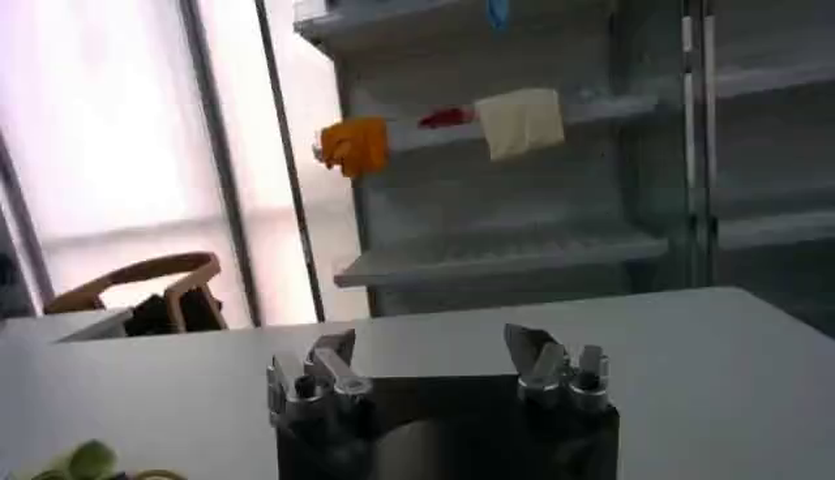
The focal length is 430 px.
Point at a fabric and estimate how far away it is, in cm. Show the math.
Location: (519, 118)
Edges: (485, 131), (560, 112)
Apparent span = √((560 − 485)² + (131 − 112)²) = 77 px
Real span ≈ 18.9 cm
Distance = focal length × real span ÷ apparent span = 430 × 18.9 ÷ 77 = 105.5 cm
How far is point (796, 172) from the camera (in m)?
1.29
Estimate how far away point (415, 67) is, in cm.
146.2
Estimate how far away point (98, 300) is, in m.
1.77
